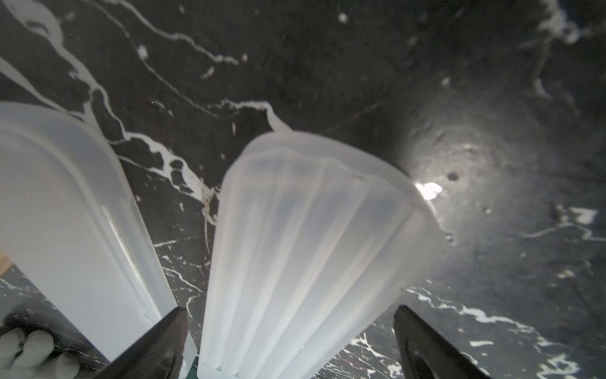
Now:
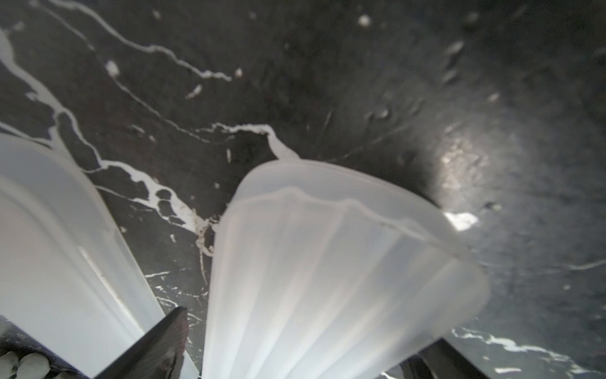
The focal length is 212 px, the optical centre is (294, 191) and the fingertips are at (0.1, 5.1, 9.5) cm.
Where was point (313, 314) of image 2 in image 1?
[302, 268]
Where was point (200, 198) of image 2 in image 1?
[208, 168]
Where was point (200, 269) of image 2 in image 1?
[204, 237]
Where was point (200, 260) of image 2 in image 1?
[204, 229]
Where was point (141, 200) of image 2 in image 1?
[157, 169]
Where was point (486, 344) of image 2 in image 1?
[459, 315]
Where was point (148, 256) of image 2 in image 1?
[158, 225]
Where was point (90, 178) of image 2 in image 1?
[114, 149]
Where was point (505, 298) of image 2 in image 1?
[472, 267]
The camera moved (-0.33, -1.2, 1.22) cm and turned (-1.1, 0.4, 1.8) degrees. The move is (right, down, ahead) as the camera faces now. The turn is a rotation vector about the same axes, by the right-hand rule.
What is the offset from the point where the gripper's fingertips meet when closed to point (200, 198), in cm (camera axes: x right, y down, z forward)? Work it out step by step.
Same point in image 1: (208, 168)
Lens distortion: small
Without the rotation = (208, 168) rotated by (1.1, -0.4, -1.8) degrees = (205, 167)
Shift in y = 167 - 198 = -31 px
Pixels from centre = 167 - 191 = -24 px
Depth = (focal length * move down - pixels from centre * move ahead) / shift = (212 * (-1.2) - (-24) * 1.22) / (-31) = (-254.4 - (-29.28)) / (-31) = -225.12 / (-31) = 7.3 cm
Right of the camera = (x - centre x) * depth / focal length = (200 - 294) * 7.3 / 212 = -3.2 cm
Down from the camera = (y - centre y) * depth / focal length = (198 - 191) * 7.3 / 212 = 0.2 cm
From the fingertips = (right, down, depth) - fingertips = (-3.2, 0.2, 7.3) - (0.1, 5.1, 9.5) = (-3.3, -4.9, -2.2) cm
Would the fingertips close on that exact spot? no
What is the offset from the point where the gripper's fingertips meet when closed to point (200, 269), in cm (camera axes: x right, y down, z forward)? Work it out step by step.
Same point in image 1: (204, 237)
Lens distortion: small
Without the rotation = (204, 237) rotated by (1.1, -0.4, -1.8) degrees = (204, 236)
Shift in y = 236 - 269 = -33 px
Pixels from centre = 236 - 191 = 45 px
Depth = (focal length * move down - pixels from centre * move ahead) / shift = (212 * (-1.2) - 45 * 1.22) / (-33) = (-254.4 - 54.9) / (-33) = -309.3 / (-33) = 9.4 cm
Right of the camera: about -4.1 cm
Down from the camera: about 3.2 cm
From the fingertips = (right, down, depth) - fingertips = (-4.1, 3.2, 9.4) - (0.1, 5.1, 9.5) = (-4.2, -1.9, -0.1) cm
Would the fingertips close on that exact spot? maybe
